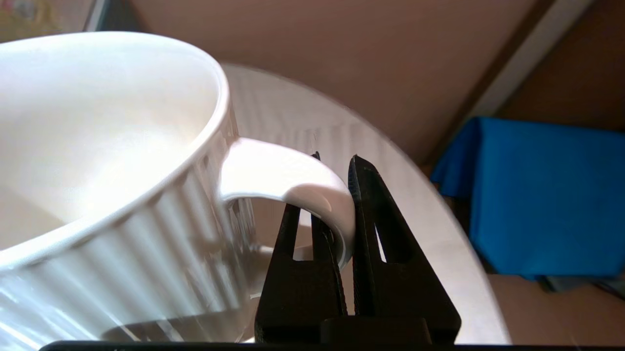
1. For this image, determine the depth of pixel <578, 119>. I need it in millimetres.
542 mm
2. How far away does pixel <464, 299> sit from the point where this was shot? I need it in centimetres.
22.6 cm
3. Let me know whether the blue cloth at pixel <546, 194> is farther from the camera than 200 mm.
yep
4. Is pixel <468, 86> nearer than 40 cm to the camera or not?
nope
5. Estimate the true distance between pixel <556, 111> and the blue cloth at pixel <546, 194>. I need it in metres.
0.157 m
